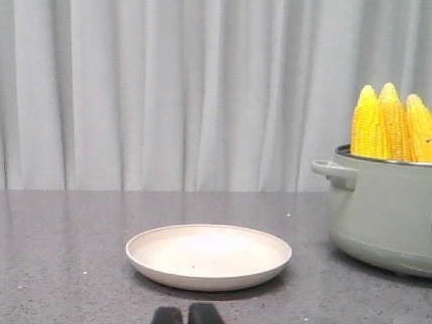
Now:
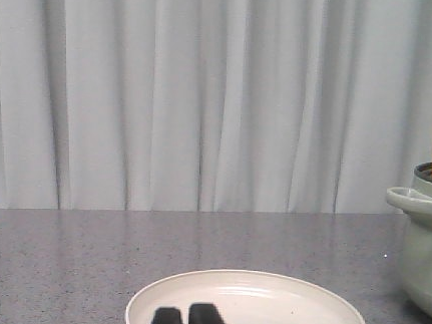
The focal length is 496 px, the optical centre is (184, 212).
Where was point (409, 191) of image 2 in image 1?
[329, 162]
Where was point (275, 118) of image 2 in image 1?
[245, 113]
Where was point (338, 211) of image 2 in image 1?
[299, 190]
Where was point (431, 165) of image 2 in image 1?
[349, 145]
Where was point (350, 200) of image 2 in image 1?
[309, 180]
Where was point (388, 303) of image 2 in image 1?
[318, 247]
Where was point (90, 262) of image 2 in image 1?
[96, 225]
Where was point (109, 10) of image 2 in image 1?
[107, 24]
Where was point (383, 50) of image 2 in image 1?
[332, 56]
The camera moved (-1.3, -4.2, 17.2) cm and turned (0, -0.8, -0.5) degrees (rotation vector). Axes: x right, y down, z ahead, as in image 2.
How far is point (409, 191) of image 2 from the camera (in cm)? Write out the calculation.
Match in image 1: (329, 162)
Lens distortion: small
With the camera's turn undone = (329, 162) rotated by (0, 0.8, 0.5) degrees = (337, 163)
Disparity in x = 337 - 409 = -72 px
Pixels from centre = 337 - 184 = 153 px
Depth = (focal length * move right - pixels from centre * move ahead) / disparity = (496 * (-1.3) - 153 * 17.2) / (-72) = (-644.8 - 2631.6) / (-72) = -3276.4 / (-72) = 45.5 cm
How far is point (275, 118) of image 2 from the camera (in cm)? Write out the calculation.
Match in image 1: (245, 113)
Lens distortion: small
With the camera's turn undone = (245, 113) rotated by (0, 0.8, 0.5) degrees = (253, 113)
Disparity in x = 253 - 275 = -22 px
Pixels from centre = 253 - 184 = 69 px
Depth = (focal length * move right - pixels from centre * move ahead) / disparity = (496 * (-1.3) - 69 * 17.2) / (-22) = (-644.8 - 1186.8) / (-22) = -1831.6 / (-22) = 83.3 cm
